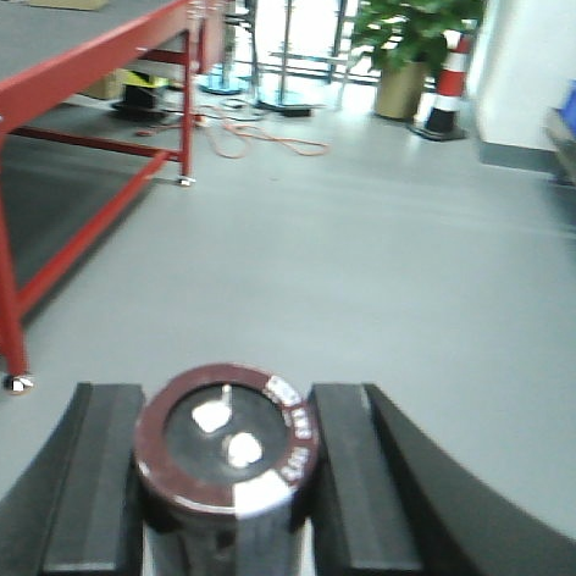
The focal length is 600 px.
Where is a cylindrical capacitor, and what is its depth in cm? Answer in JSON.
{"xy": [227, 438], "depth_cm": 10.1}
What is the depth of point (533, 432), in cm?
153.7
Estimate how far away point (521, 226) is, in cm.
239.2
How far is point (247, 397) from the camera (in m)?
0.106
